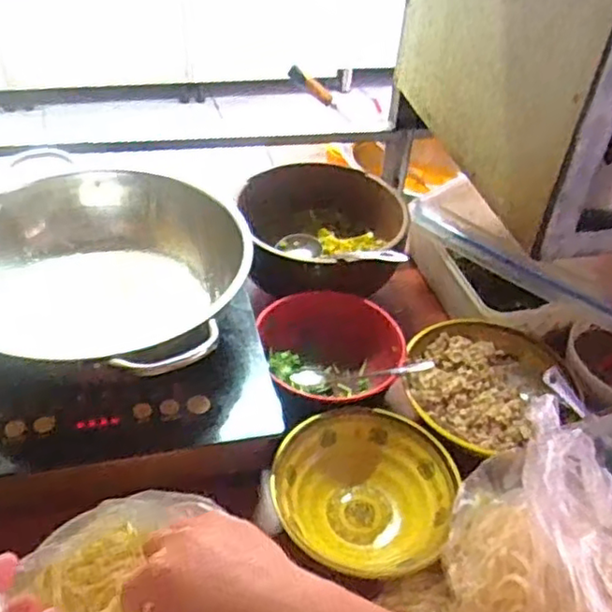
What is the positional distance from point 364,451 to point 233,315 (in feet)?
0.639

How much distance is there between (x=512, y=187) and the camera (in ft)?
1.935

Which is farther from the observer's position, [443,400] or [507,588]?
[443,400]

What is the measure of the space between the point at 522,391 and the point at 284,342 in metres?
0.273

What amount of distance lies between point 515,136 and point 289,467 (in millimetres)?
366

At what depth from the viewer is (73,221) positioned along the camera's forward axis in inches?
25.93

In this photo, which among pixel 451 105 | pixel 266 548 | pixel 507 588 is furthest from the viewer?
pixel 451 105

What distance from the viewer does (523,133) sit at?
0.567m

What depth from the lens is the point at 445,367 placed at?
71.3 centimetres

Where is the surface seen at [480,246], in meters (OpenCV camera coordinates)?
(0.213, -0.072, 0.793)

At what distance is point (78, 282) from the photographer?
0.701 meters

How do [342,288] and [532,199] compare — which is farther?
[342,288]

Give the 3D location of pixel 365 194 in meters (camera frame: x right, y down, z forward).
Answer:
(0.081, -0.152, 0.885)

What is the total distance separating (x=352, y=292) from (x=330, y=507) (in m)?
0.265

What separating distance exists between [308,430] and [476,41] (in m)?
0.414

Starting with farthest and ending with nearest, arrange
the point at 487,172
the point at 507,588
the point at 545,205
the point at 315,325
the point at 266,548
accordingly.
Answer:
1. the point at 315,325
2. the point at 487,172
3. the point at 545,205
4. the point at 507,588
5. the point at 266,548

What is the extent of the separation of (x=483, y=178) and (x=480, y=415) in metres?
0.236

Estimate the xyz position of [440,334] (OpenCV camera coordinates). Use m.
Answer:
(0.151, 0.032, 0.732)

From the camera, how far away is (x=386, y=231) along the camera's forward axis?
0.894 m

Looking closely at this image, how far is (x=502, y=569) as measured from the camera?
48.7 cm

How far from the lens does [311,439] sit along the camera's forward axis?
0.639 meters

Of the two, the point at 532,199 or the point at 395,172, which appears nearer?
the point at 532,199

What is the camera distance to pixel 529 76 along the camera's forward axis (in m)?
0.551
